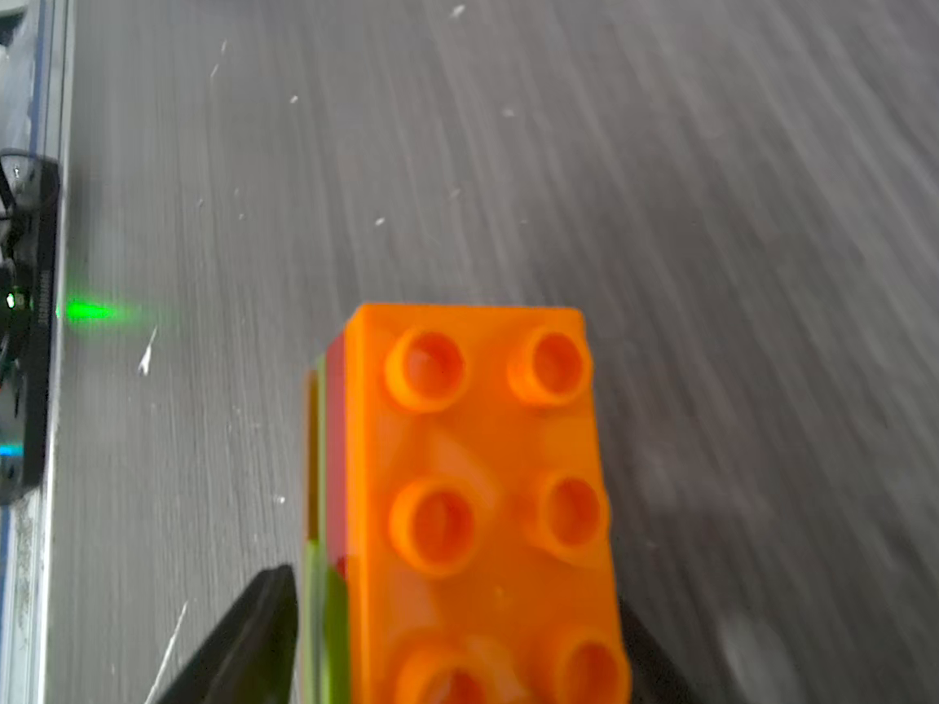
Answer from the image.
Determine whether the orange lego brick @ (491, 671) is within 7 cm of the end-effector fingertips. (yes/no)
yes
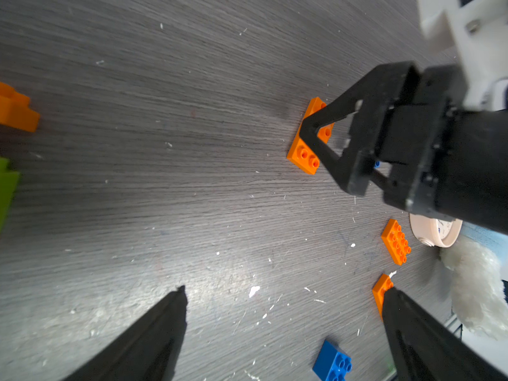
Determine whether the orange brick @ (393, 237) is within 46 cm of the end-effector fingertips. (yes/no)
yes
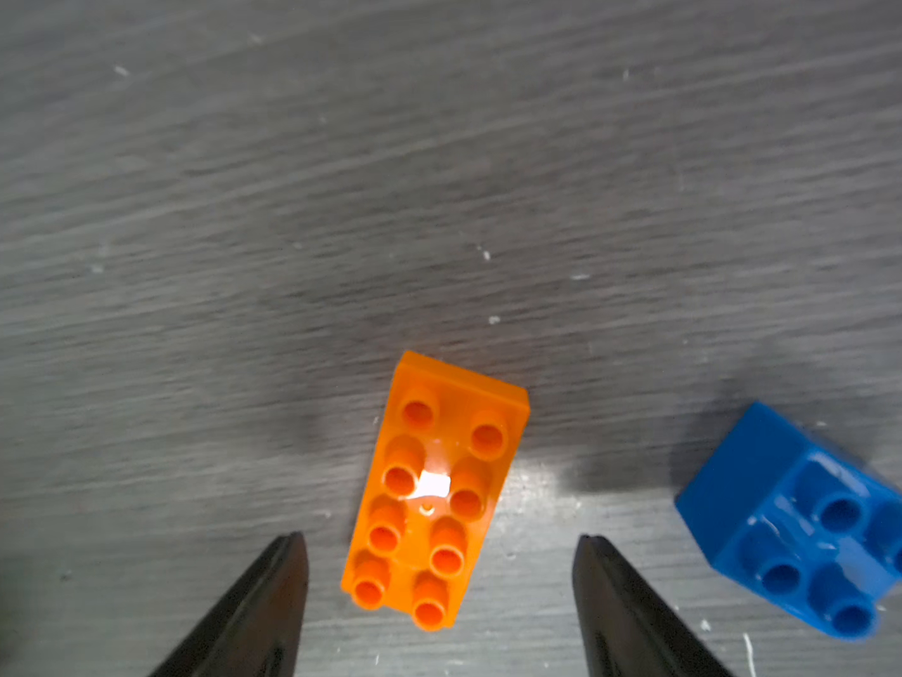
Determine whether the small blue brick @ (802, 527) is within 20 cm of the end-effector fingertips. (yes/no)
yes
